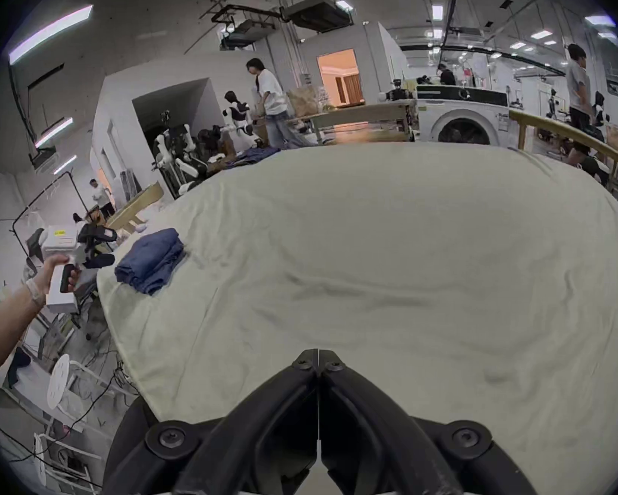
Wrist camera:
- In this image, which is closer: the surface at column 259, row 237 or the surface at column 347, row 285?
1: the surface at column 347, row 285 2: the surface at column 259, row 237
- 1
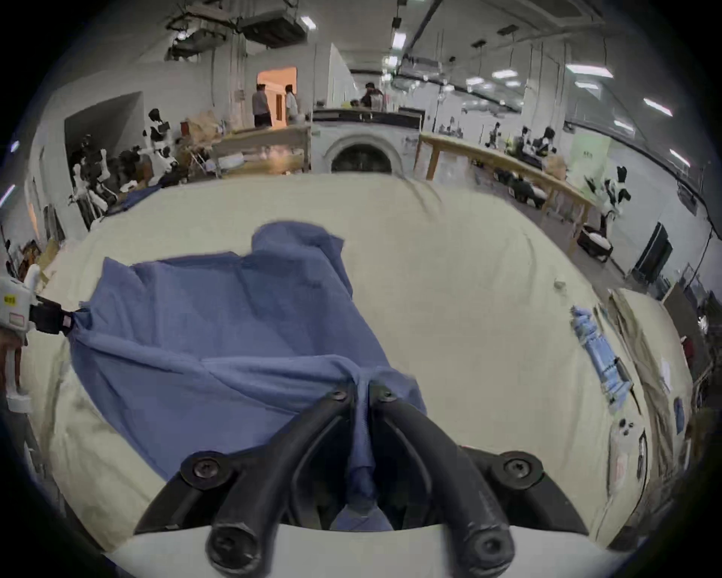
- In this image, which is closer: the surface at column 342, row 113 or the surface at column 434, row 350?
1: the surface at column 434, row 350 2: the surface at column 342, row 113
- 1
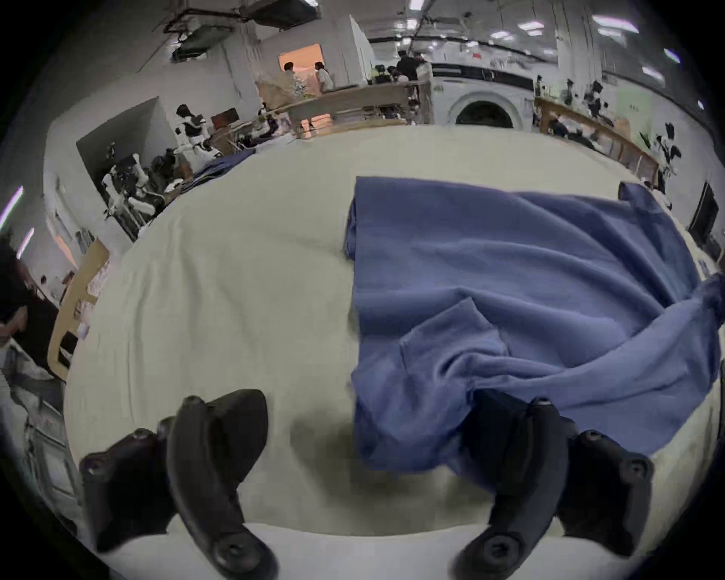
- In this image, which is closer: the surface at column 296, row 273 or the surface at column 282, row 237?
1: the surface at column 282, row 237 2: the surface at column 296, row 273
- 2
